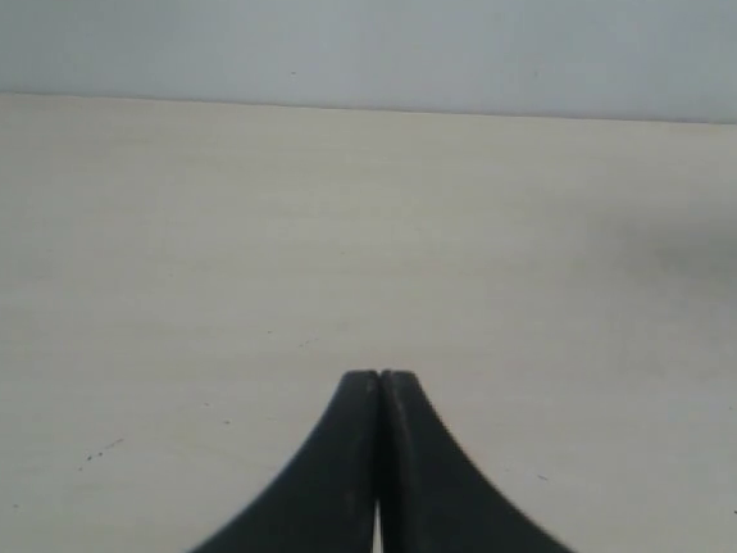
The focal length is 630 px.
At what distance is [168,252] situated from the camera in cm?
44.3

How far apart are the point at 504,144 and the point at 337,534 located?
576 millimetres

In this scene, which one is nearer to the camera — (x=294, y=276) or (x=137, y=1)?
(x=294, y=276)

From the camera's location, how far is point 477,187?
0.536m

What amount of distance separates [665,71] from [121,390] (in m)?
0.606

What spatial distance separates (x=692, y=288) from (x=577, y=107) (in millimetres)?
297

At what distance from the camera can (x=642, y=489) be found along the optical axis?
1.023 feet

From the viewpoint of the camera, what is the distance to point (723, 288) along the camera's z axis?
1.451 ft

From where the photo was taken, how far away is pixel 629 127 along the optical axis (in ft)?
2.142

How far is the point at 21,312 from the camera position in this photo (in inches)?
15.29

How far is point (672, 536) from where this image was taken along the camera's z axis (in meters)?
0.293

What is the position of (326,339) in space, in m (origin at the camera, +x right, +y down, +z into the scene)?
(-0.025, 0.038, 0.382)

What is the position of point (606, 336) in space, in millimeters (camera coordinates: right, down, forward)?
(149, 38, 396)

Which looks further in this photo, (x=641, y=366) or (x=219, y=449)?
(x=641, y=366)

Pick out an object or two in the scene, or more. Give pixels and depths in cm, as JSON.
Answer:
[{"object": "table", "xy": [356, 227], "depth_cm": 47.9}]

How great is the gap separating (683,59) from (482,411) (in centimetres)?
49.9

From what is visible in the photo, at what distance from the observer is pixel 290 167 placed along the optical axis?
1.796 feet

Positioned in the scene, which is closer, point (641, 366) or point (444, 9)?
point (641, 366)
